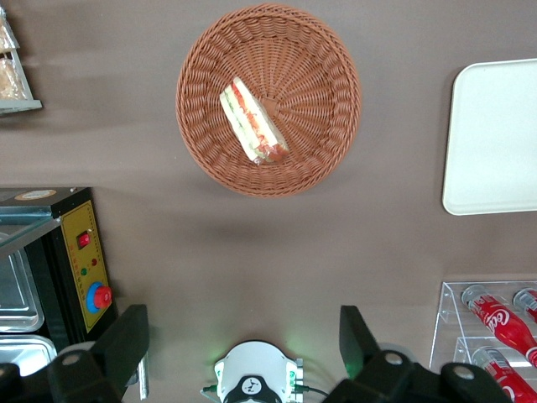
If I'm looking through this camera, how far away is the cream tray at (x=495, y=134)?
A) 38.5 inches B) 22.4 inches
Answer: B
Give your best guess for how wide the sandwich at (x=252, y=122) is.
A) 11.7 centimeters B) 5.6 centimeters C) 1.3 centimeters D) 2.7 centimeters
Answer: B
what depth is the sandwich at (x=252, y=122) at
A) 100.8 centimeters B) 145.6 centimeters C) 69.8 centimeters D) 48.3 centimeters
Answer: D
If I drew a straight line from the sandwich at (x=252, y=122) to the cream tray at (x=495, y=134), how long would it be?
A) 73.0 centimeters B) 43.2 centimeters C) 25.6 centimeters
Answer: B
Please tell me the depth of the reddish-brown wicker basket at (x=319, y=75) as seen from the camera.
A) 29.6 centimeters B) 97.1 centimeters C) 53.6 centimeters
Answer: C
